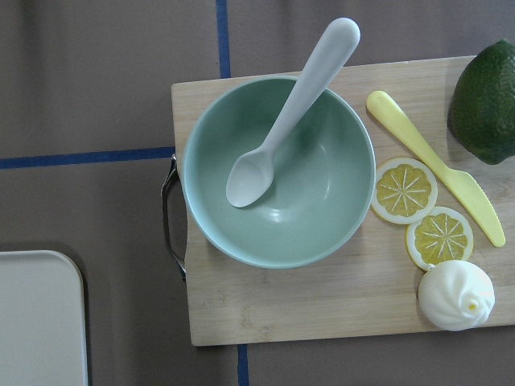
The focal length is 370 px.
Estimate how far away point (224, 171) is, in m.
0.303
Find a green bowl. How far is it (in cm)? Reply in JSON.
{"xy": [314, 207], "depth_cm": 30.0}
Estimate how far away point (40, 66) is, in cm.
35.6
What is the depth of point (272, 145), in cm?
27.7
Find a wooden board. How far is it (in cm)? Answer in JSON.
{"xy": [358, 293], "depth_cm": 33.1}
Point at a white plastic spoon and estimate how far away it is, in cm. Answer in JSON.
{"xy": [251, 176], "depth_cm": 30.0}
